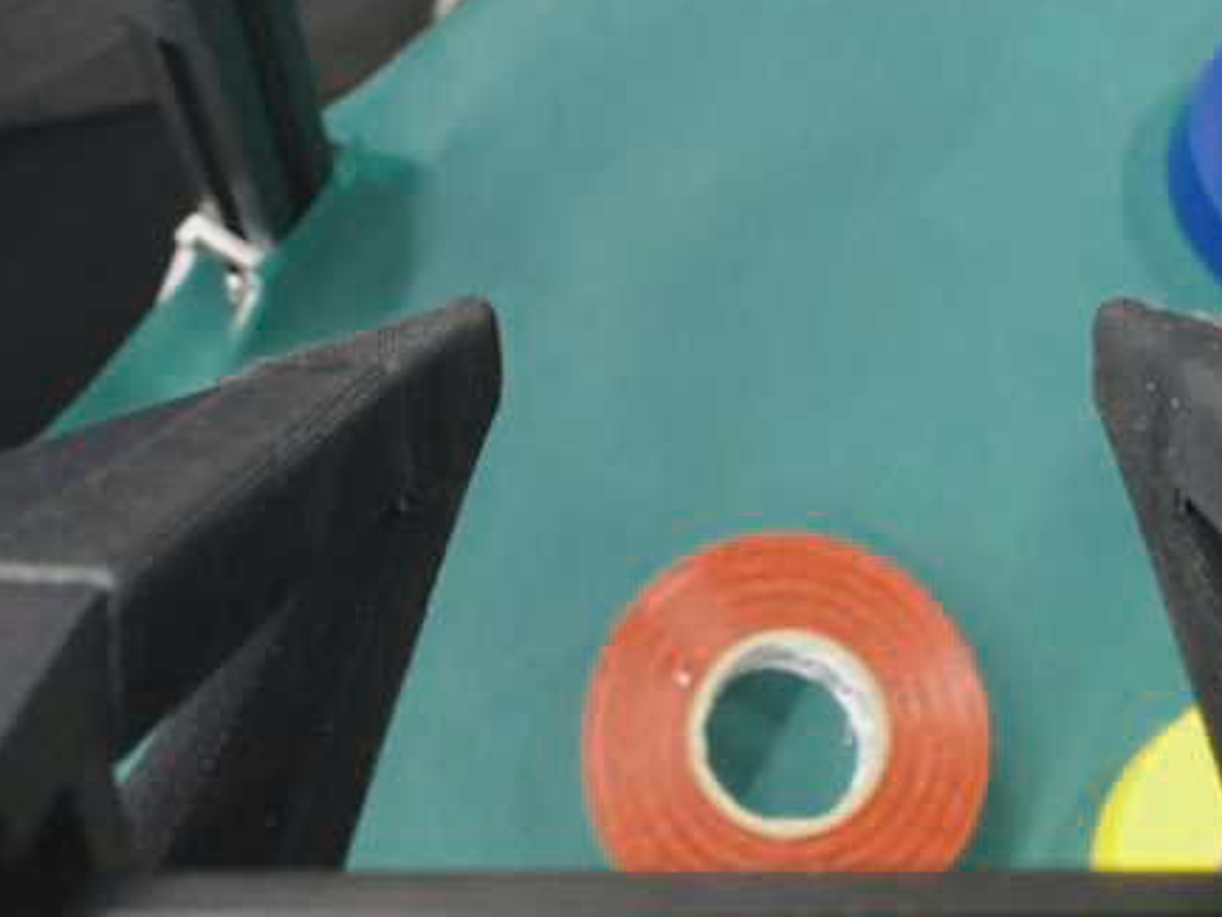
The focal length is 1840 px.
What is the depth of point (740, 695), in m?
0.342
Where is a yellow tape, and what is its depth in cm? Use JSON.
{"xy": [1164, 819], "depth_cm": 32.7}
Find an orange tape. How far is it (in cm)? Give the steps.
Pixel: (817, 608)
Opposite edges: (588, 702), (986, 702)
Size in the image = 986 - 588 = 398 px
Actual size: about 7.2 cm
Distance from the camera = focal length * actual size / size in the image = 1840 * 7.2 / 398 = 33.3 cm
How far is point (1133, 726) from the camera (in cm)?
35.2
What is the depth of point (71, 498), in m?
0.098
